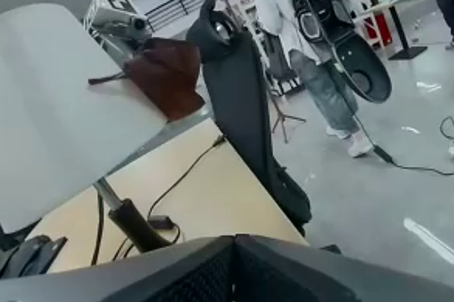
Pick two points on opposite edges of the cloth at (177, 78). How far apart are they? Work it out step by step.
Physical size ≈ 9.0 cm
Endpoints: (146, 47), (204, 105)
Size in pixels = √((204 − 146)² + (105 − 47)²) = 82 px
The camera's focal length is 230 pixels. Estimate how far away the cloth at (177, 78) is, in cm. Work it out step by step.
Distance = focal length × physical size / size in pixels = 230 × 9.0 / 82 = 25.2 cm
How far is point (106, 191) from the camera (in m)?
0.25
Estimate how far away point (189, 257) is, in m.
0.09
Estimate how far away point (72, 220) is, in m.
0.69
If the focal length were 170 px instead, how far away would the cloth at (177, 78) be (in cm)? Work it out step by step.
Distance = focal length × physical size / size in pixels = 170 × 9.0 / 82 = 18.7 cm
